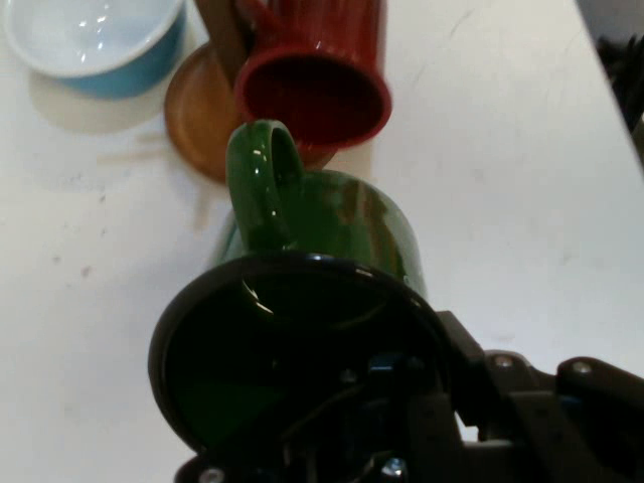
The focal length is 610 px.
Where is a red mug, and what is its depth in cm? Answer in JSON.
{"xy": [309, 75], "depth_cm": 45.7}
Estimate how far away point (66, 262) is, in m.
0.478
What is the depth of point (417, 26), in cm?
51.4
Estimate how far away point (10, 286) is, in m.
0.477
